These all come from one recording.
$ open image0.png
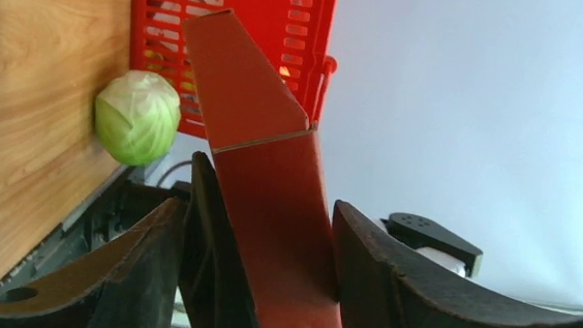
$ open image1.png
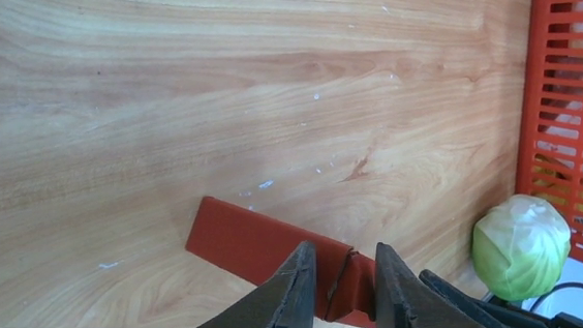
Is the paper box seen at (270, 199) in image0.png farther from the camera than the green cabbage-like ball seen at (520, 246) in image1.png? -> no
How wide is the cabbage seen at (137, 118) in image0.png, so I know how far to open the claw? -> roughly 87 millimeters
